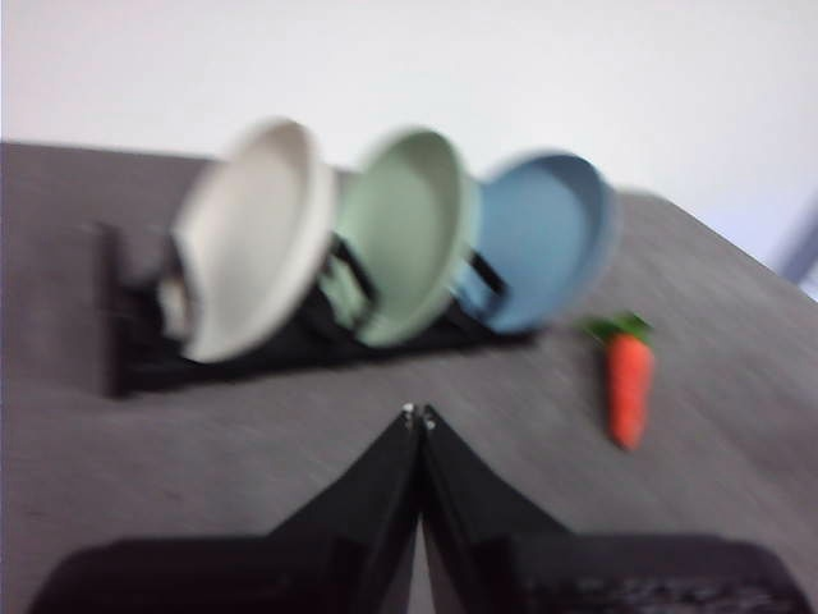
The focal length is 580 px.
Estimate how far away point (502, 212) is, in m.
0.636
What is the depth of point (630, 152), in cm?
109.2
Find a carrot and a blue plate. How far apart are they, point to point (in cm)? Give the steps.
Carrot: at (623, 333), depth ≈ 63.0 cm
Blue plate: at (546, 218), depth ≈ 60.3 cm
Offset in the image plane ≈ 15.0 cm
Depth offset = 63.0 - 60.3 = 2.7 cm
Total distance = √(offset in the image plane² + depth offset²) = √(15.0² + 2.7²) = 15.2 cm
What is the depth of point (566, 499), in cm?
45.8
